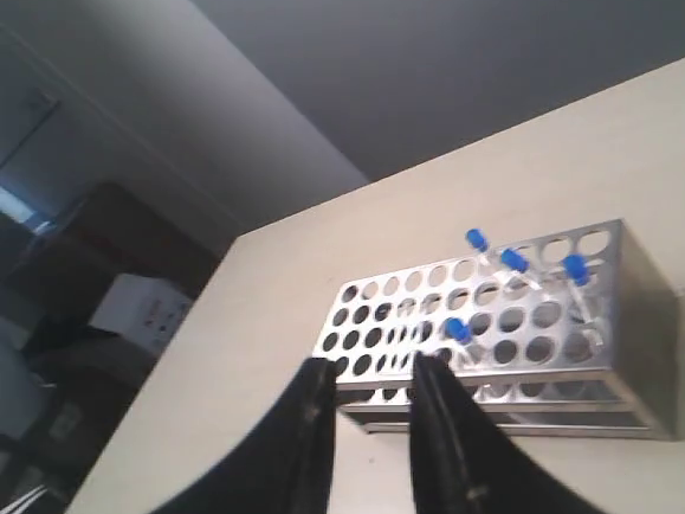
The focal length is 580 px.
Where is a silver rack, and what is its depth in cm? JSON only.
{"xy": [559, 373], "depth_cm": 33.5}
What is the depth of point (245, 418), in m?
0.69
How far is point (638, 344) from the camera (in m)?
0.34
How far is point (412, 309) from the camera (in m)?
0.49
